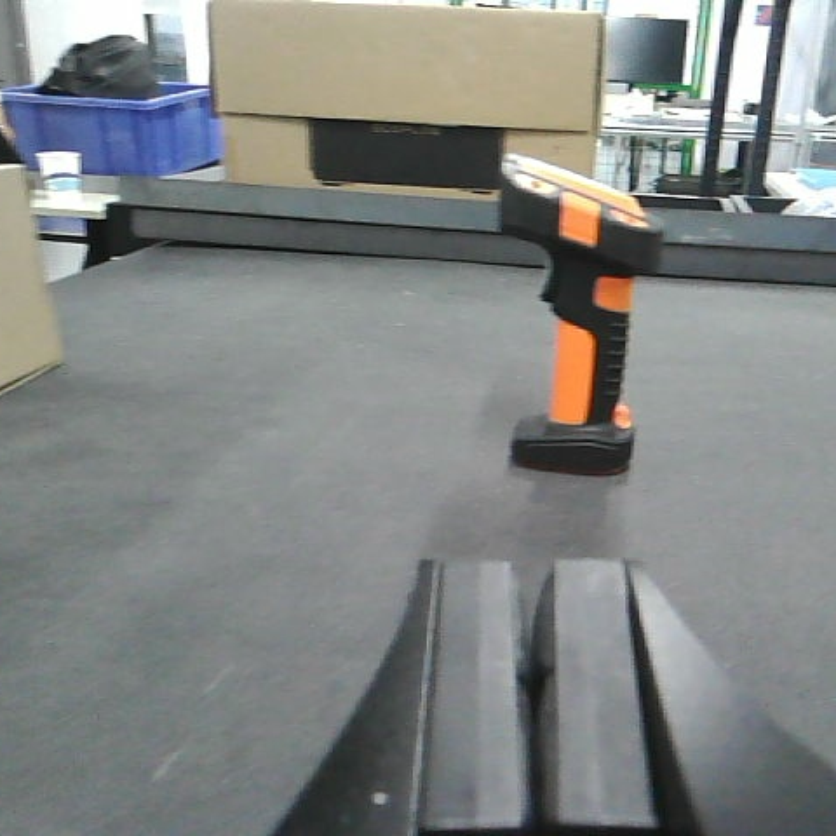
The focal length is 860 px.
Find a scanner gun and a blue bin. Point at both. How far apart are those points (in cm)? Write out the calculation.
Scanner gun: pixel (582, 314), depth ≈ 45.8 cm
Blue bin: pixel (112, 128), depth ≈ 183.7 cm
Offset in the image plane ≈ 104.0 cm
Depth offset = 183.7 - 45.8 = 137.9 cm
Distance = √(offset in the image plane² + depth offset²) = √(104.0² + 137.9²) = 172.7 cm
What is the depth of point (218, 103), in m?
1.065
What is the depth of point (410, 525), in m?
0.459
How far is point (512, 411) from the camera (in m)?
0.615
